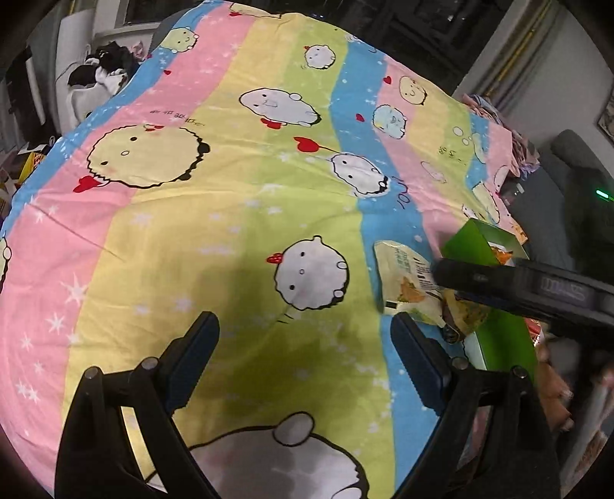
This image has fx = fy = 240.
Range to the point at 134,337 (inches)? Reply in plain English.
The distance between the lens and the point at 134,337 is 4.5 inches.

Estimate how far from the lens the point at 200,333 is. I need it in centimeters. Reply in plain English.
The point at 200,333 has a depth from the camera of 8.9 centimeters.

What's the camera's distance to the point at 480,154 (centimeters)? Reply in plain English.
In this image, the depth of the point at 480,154 is roughly 55.2 centimeters.

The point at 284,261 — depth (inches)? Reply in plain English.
The z-distance from the camera to the point at 284,261 is 7.7 inches.

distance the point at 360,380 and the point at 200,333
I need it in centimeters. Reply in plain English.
The distance from the point at 360,380 to the point at 200,333 is 12.1 centimeters.

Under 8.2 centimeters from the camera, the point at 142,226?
no

